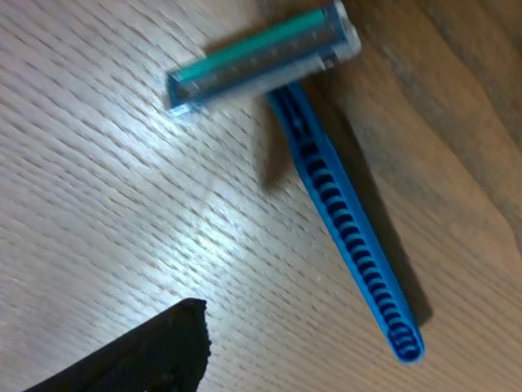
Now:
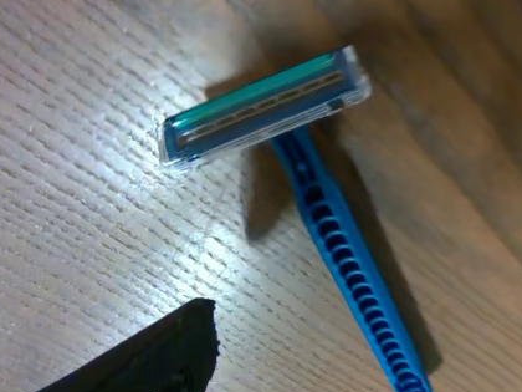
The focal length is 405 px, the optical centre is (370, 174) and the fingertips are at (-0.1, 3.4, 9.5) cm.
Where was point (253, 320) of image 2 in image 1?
[254, 274]
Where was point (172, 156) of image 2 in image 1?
[174, 107]
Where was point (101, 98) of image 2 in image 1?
[106, 56]
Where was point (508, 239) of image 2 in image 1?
[494, 195]
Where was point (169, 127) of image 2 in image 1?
[172, 80]
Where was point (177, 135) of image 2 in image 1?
[179, 88]
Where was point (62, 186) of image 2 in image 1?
[71, 142]
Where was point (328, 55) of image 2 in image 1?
[319, 10]
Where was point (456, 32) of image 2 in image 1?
out of view
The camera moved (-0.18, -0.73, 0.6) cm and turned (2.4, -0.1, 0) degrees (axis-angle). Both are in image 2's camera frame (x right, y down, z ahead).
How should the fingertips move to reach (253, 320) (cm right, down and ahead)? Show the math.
In image 1: (254, 274)
Lens distortion: small
Corrected for the turn = (254, 274) rotated by (-2.4, 0.1, 0) degrees = (253, 292)
Disparity in y = 292 - 320 = -28 px
Pixels from centre = 292 - 174 = 118 px
Depth = (focal length * move down - pixels from centre * move ahead) / disparity = (405 * (-0.73) - 118 * 0.6) / (-28) = (-295.65 - 70.8) / (-28) = -366.45 / (-28) = 13.1 cm
Right of the camera = (x - centre x) * depth / focal length = (253 - 370) * 13.1 / 405 = -3.8 cm
Down from the camera = (y - centre y) * depth / focal length = (320 - 174) * 13.1 / 405 = 4.7 cm
Offset = (right, down, depth) - fingertips = (-3.8, 4.7, 13.1) - (-0.1, 3.4, 9.5) = (-3.7, 1.3, 3.6) cm
If I closed now, would that point be between the fingertips? no
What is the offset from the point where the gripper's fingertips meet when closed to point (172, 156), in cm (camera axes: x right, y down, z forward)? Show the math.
In image 1: (174, 107)
Lens distortion: small
Corrected for the turn = (174, 107) rotated by (-2.4, 0.1, 0) degrees = (176, 124)
Disparity in y = 124 - 156 = -32 px
Pixels from centre = 124 - 174 = -50 px
Depth = (focal length * move down - pixels from centre * move ahead) / disparity = (405 * (-0.73) - (-50) * 0.6) / (-32) = (-295.65 - (-30)) / (-32) = -265.65 / (-32) = 8.3 cm
Right of the camera = (x - centre x) * depth / focal length = (172 - 370) * 8.3 / 405 = -4.1 cm
Down from the camera = (y - centre y) * depth / focal length = (156 - 174) * 8.3 / 405 = -0.4 cm
Offset = (right, down, depth) - fingertips = (-4.1, -0.4, 8.3) - (-0.1, 3.4, 9.5) = (-4.0, -3.8, -1.2) cm
If I closed now, would that point be between the fingertips? no
